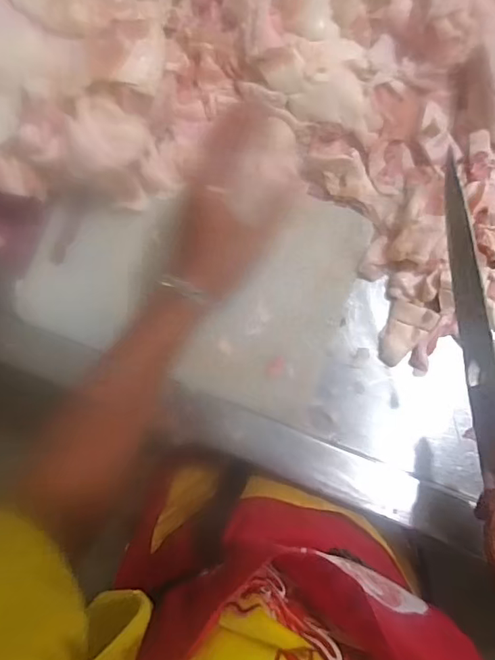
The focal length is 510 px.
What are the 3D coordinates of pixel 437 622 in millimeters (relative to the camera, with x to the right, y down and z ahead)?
(134, 205, 355)

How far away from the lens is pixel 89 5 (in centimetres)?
48.7

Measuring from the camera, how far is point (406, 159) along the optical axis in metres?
0.521

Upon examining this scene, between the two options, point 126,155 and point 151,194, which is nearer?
point 126,155

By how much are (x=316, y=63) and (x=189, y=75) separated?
5.45 inches

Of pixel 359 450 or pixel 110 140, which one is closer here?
pixel 110 140

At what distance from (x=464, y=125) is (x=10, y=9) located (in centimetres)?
46.0

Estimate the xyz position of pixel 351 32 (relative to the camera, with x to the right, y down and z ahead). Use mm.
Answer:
(106, -302, 515)

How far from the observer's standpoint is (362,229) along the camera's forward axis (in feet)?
1.778

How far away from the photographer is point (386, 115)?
0.522 metres

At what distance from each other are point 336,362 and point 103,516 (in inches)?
11.22

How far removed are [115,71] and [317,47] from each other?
0.203m

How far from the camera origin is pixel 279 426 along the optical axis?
1.771 ft

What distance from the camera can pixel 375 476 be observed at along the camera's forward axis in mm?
532

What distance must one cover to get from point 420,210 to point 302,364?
0.196 m

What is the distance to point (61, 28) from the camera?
19.31 inches

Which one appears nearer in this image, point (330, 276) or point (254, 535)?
point (254, 535)

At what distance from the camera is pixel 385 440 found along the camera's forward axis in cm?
54.2

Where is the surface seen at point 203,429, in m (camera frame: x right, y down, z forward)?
(-0.048, 0.108, 0.550)

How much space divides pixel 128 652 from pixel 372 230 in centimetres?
43.7

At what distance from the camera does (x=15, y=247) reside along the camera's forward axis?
586 mm
